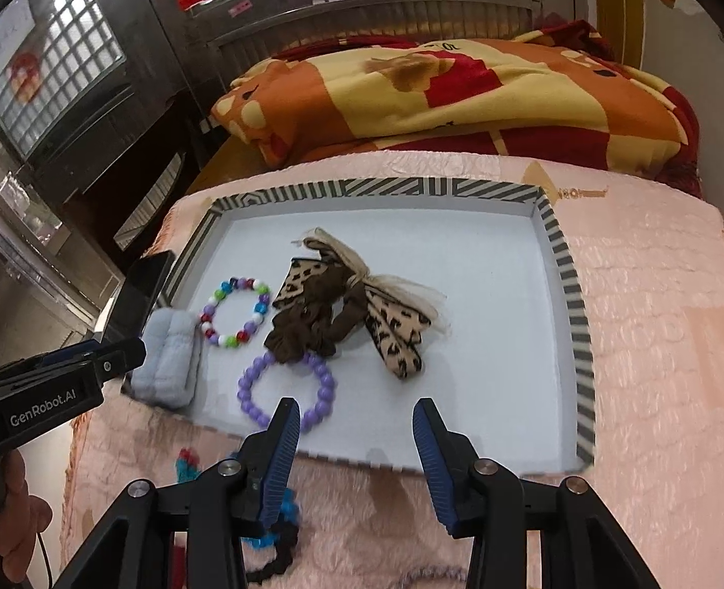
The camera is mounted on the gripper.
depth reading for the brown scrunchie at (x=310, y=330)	8.1 in
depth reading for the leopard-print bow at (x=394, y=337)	7.8 in
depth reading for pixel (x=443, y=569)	4.9 in
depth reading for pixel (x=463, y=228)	10.4 in
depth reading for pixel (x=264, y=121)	11.9 in
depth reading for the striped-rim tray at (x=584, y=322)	6.3 in
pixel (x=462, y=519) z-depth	2.3 in
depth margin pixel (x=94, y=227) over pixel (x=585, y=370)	7.0 in
